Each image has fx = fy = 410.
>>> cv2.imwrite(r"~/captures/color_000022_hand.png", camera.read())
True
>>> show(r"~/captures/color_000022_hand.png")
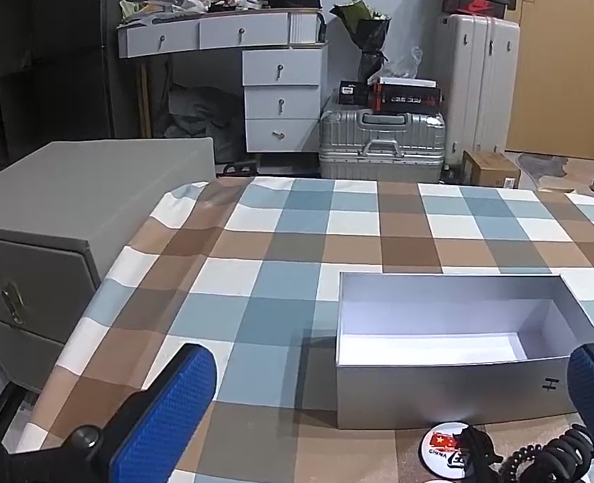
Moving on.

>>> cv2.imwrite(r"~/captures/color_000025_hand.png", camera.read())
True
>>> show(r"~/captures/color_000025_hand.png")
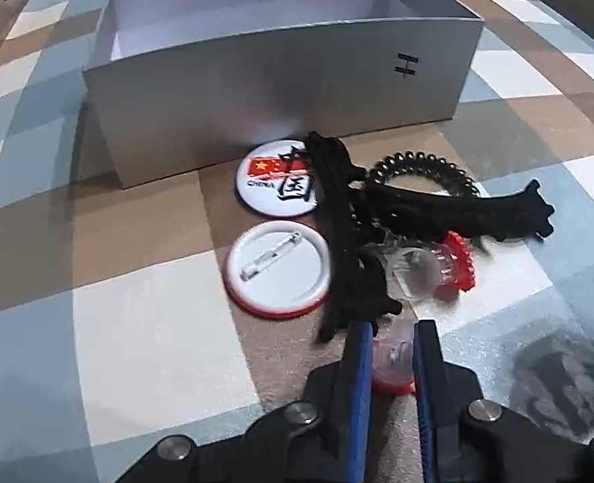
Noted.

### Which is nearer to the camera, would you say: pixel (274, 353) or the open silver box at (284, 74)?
Pretty sure it's pixel (274, 353).

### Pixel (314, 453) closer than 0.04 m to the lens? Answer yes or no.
no

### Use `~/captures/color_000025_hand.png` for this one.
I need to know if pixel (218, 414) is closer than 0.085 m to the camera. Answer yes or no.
no

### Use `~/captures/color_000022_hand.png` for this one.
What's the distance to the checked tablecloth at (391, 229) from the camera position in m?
I'd estimate 0.492 m.

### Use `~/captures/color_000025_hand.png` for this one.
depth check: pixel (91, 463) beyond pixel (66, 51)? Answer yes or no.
no

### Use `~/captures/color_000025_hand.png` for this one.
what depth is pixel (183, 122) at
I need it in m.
Pixel (183, 122) sits about 0.167 m away.

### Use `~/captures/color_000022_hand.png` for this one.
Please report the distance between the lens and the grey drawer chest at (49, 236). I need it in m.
0.419 m.

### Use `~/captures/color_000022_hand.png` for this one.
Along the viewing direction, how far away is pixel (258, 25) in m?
Maybe 1.528 m.

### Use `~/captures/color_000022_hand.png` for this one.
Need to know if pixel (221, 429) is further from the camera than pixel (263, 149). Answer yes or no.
no

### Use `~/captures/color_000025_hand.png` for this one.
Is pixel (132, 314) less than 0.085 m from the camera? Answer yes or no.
no

